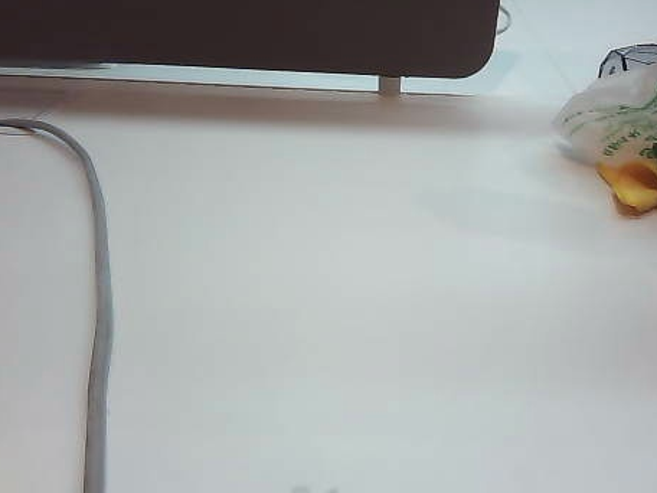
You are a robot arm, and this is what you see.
Question: Camera-to-spot at pixel (74, 118) range? No need to be exact. Answer in a sentence.
Answer: The spot at pixel (74, 118) sits about 62 centimeters away.

Question: Tell me if the spot at pixel (126, 13) is beyond 30 centimeters from the camera. True or false?
Answer: True.

Question: Find a plastic bag and give the pixel.
Answer: (653, 118)

